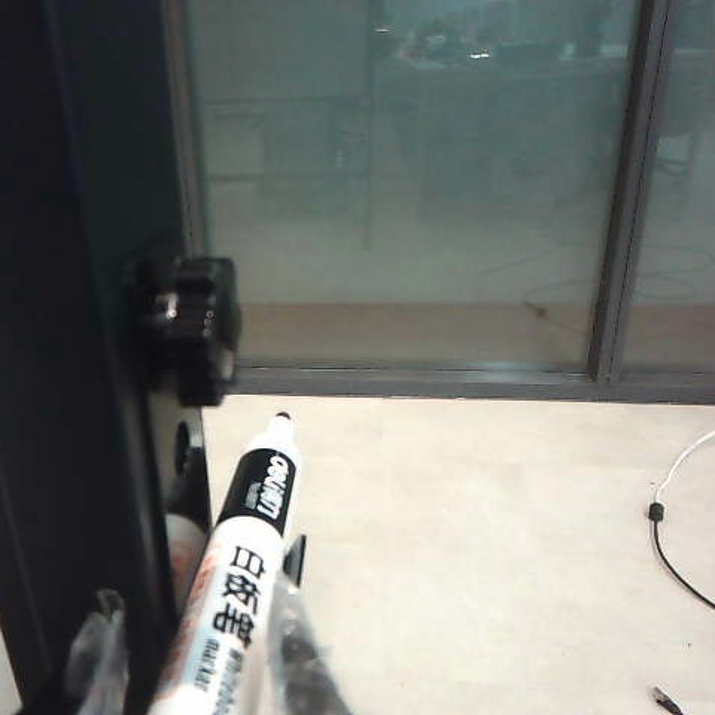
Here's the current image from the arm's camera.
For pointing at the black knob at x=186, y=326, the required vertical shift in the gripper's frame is up.
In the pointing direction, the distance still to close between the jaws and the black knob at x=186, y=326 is 2 centimetres.
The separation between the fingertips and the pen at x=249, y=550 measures 3 centimetres.
